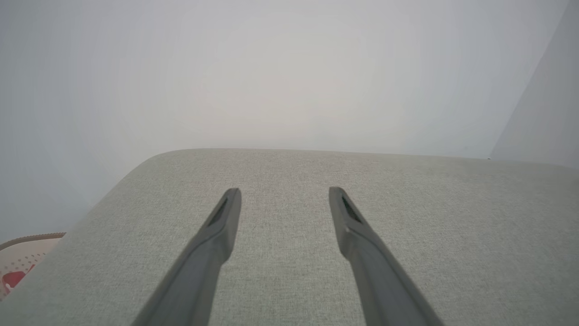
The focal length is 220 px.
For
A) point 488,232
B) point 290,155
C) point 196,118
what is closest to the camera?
point 488,232

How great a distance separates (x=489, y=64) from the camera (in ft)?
1.912

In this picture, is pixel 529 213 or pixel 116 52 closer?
pixel 529 213

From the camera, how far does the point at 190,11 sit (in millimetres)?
478

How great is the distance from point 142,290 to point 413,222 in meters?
0.318

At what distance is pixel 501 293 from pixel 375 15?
0.554 metres

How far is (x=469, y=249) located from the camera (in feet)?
0.814

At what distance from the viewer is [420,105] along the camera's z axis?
629 mm

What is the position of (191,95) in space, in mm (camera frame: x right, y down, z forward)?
(-250, -161, 574)

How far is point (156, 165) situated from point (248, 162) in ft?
0.588

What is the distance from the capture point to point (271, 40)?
0.521 meters

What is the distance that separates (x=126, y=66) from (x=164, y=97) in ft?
0.346

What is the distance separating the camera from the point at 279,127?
631mm

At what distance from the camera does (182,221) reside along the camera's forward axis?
289 mm

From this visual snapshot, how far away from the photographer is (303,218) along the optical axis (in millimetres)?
290

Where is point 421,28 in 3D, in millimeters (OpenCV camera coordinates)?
(332, -314, 524)

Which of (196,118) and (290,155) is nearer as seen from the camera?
(290,155)

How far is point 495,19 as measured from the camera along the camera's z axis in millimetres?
519

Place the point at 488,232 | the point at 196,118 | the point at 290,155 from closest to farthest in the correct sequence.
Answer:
the point at 488,232 < the point at 290,155 < the point at 196,118

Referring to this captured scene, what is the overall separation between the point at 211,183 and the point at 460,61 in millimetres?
697

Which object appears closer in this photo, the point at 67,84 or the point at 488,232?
the point at 488,232

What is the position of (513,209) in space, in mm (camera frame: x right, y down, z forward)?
(322, 76, 295)

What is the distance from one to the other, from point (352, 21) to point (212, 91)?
15.05 inches
